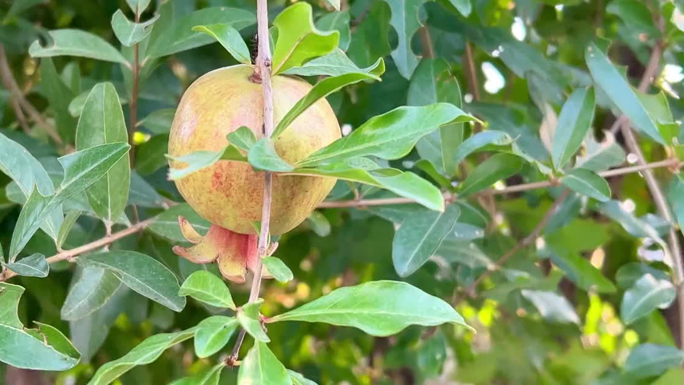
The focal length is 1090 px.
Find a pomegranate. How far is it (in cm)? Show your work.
Position in the image: (238, 178)
Edges: (236, 279), (252, 69)
Span in the image = √((252 − 236)² + (279 − 69)²) = 211 px
Physical span ≈ 9.1 cm
Distance = focal length × physical span / span in the image = 1090 × 9.1 / 211 = 47.0 cm
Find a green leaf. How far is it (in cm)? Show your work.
Position in the image: (376, 308)
Edges: (267, 319), (452, 308)
Span in the image = √((452 − 267)² + (319 − 308)²) = 185 px
Physical span ≈ 7.8 cm
Distance = focal length × physical span / span in the image = 1090 × 7.8 / 185 = 46.0 cm
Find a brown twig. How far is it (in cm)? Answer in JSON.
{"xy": [266, 120], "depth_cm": 44.8}
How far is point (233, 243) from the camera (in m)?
0.515
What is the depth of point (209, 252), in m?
0.520
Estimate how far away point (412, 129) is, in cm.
45.8
